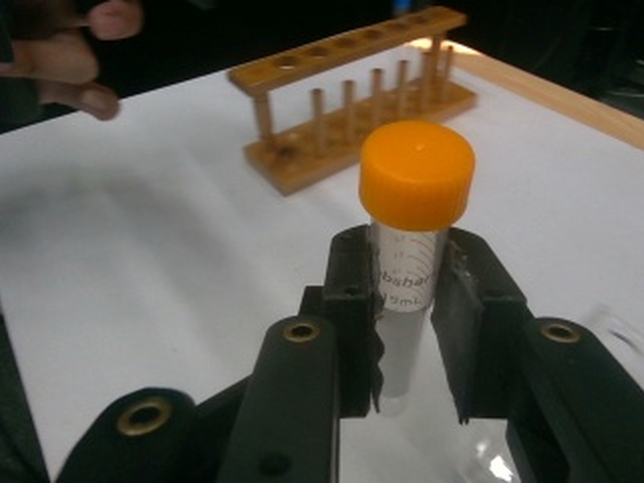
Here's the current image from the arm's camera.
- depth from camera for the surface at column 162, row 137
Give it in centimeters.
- approx. 43.8 cm
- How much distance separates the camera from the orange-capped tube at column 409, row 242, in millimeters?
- approx. 74 mm
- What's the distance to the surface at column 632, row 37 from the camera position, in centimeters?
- approx. 137.9 cm
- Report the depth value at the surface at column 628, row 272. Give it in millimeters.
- approx. 285 mm
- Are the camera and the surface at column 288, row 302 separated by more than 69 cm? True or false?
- false
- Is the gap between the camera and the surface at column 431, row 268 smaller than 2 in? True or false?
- false
